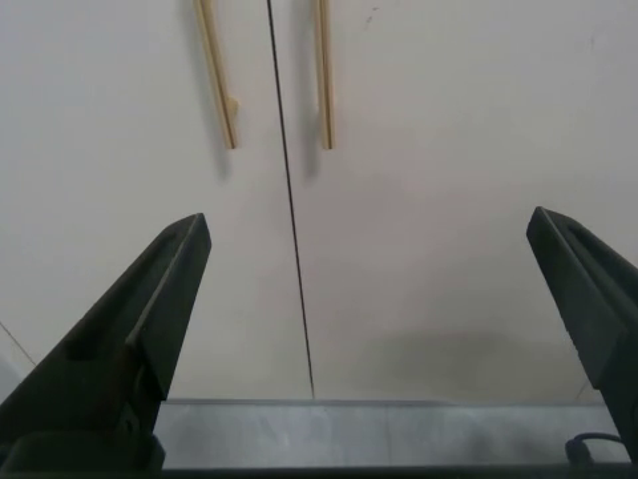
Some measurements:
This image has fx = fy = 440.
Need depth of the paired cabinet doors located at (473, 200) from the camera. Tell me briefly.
Looks like 419 millimeters.
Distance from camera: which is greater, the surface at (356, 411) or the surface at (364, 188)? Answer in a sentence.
The surface at (356, 411) sits farther back.
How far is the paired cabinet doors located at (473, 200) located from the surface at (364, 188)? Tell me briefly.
Just about 108 millimeters.
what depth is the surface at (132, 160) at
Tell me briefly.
405 millimeters from the camera.
